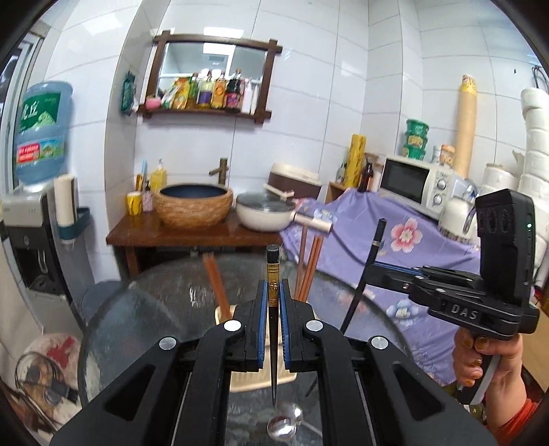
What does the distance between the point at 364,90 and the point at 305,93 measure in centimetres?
52.3

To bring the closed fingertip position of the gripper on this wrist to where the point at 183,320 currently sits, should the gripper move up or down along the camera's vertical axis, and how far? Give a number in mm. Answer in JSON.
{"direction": "down", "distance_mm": 173}

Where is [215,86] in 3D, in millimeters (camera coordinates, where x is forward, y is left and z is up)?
(907, 317, 772)

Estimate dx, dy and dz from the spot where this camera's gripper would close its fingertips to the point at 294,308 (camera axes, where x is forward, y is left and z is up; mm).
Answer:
(-40, -10, 0)

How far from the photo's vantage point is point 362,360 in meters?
0.063

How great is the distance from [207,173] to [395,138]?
116.9cm

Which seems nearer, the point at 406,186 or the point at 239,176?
the point at 406,186

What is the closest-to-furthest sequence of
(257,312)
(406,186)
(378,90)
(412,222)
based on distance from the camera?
1. (257,312)
2. (412,222)
3. (406,186)
4. (378,90)

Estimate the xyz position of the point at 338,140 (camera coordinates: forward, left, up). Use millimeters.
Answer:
(1338, -452, 637)

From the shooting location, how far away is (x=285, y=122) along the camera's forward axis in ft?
3.891

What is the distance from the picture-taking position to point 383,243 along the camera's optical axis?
898 millimetres

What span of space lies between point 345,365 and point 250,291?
54.1 centimetres

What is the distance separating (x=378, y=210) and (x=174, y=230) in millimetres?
999

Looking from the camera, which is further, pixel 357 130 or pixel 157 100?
pixel 357 130

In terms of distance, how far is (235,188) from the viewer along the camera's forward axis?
126.1 centimetres

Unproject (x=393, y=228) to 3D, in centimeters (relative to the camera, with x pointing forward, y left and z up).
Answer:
(88.8, -56.8, 1.2)

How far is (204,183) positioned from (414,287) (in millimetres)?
1129

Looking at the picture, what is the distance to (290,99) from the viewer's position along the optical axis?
1130 millimetres

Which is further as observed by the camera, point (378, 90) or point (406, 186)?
point (378, 90)

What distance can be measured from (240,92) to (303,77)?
0.463m

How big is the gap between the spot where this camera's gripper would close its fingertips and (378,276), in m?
0.092

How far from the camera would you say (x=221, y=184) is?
114.4 cm

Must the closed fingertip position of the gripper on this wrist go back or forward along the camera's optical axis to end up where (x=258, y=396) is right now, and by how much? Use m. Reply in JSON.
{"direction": "forward", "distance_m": 0.154}

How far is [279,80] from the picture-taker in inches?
41.64

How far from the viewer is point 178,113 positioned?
3.135 feet

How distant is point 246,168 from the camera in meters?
1.235

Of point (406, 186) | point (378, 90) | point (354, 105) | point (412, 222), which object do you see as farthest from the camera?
point (354, 105)
